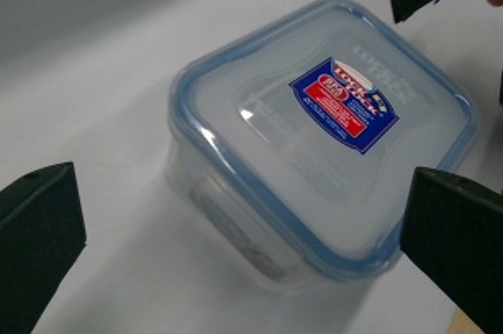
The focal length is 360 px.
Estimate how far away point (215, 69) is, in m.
0.126
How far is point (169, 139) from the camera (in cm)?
16.9
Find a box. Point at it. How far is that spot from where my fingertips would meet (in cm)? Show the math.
Where the fingertips would meet: pixel (249, 194), depth ≈ 11.2 cm
Box: pixel (320, 143), depth ≈ 12.1 cm
Ahead = object depth − fingertip depth = 12.1 − 11.2 = 0.9 cm
Right of the fingertips ≈ 2.5 cm
Down from the fingertips ≈ -1.7 cm
Distance = √(ahead² + right² + down²) = √(0.9² + 2.5² + (-1.7)²) = 3.2 cm
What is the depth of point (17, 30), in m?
0.175
